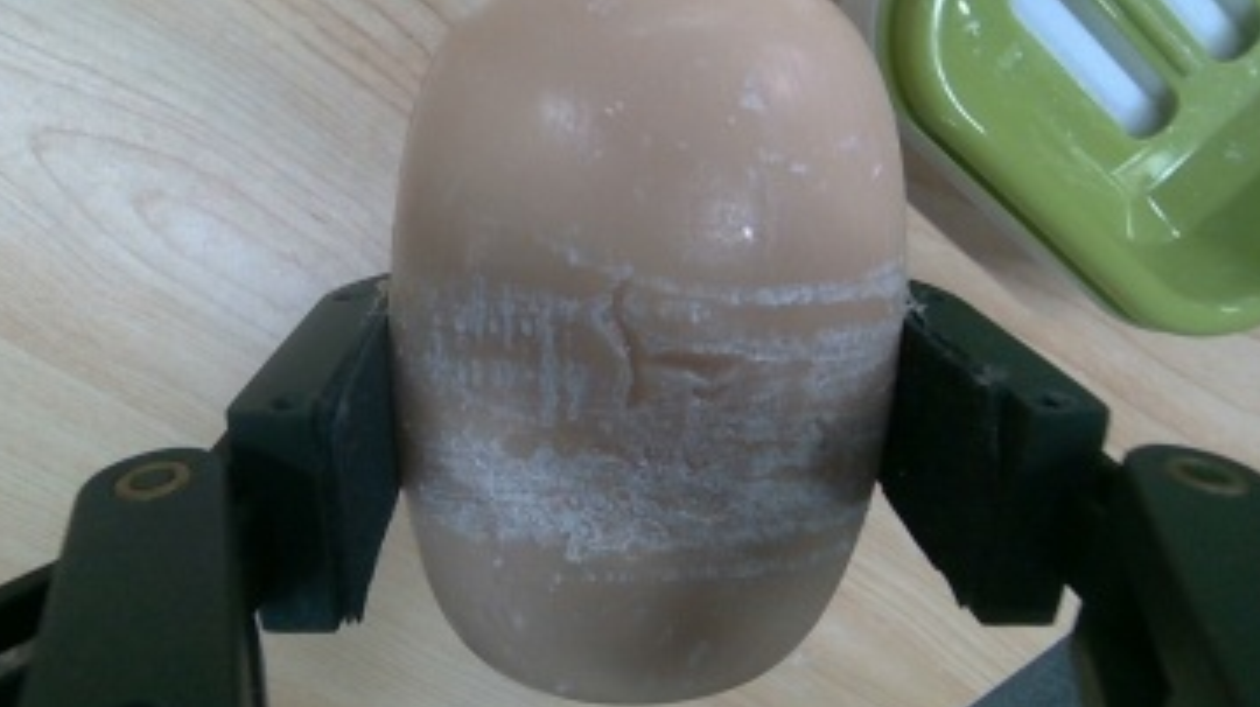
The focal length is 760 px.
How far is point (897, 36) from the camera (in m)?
0.109
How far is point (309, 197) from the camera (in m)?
0.150
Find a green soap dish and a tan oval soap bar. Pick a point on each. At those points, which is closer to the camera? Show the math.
Green soap dish: pixel (1093, 19), depth ≈ 13.1 cm
Tan oval soap bar: pixel (649, 274), depth ≈ 6.3 cm
Depths: 6.3 < 13.1
Closer: tan oval soap bar
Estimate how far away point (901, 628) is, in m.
0.198
